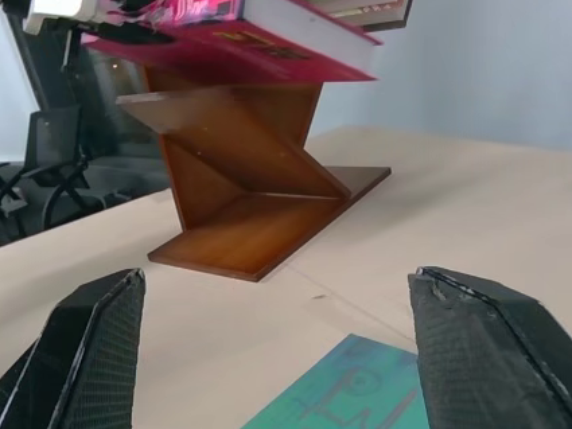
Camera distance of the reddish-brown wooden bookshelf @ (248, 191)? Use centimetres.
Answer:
74 centimetres
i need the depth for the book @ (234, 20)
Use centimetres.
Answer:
35 centimetres
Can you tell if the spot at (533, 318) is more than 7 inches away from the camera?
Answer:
nope
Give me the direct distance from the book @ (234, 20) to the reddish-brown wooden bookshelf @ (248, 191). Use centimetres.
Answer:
40 centimetres
